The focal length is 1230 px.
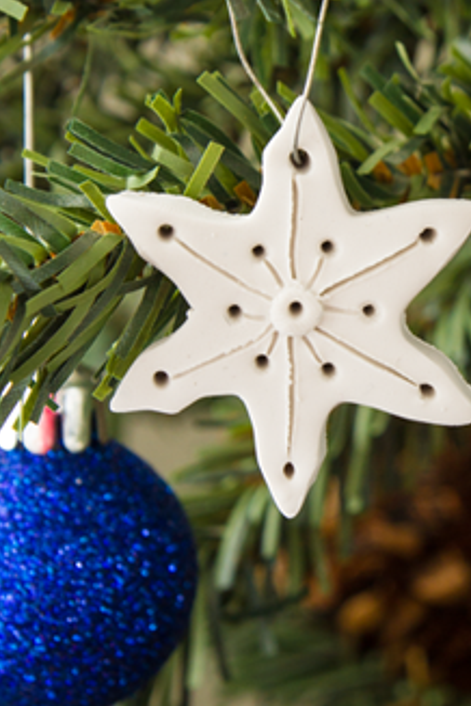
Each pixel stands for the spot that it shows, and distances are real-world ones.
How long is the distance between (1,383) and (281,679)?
0.33m

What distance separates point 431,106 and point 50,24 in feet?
0.28

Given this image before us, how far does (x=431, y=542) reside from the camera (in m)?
0.52

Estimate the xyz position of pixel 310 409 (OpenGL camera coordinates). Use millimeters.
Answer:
(15, -11, -251)

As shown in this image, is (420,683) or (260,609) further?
(420,683)

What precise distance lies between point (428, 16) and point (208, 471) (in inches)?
6.0

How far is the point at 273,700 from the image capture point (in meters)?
0.53

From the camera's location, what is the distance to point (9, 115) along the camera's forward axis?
1.37 feet

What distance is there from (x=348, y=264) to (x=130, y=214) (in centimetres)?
5

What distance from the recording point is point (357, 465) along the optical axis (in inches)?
13.4

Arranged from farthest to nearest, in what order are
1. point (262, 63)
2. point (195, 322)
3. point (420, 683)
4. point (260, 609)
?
point (420, 683) > point (260, 609) > point (262, 63) > point (195, 322)

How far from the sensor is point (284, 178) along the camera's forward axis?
0.79 ft

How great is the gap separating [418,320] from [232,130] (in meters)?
0.10

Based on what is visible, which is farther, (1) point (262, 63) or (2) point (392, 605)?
(2) point (392, 605)

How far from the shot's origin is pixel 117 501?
0.27m

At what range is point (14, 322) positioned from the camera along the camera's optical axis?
22cm

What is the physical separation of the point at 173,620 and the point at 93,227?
3.8 inches

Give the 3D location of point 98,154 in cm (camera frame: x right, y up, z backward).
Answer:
(-3, 4, -24)

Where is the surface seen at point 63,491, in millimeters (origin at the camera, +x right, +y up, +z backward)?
(-37, -30, -272)

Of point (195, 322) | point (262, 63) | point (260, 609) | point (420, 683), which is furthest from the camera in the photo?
point (420, 683)

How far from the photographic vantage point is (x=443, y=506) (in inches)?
20.7

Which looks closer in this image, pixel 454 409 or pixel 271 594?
pixel 454 409

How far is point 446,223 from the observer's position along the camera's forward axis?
24 cm
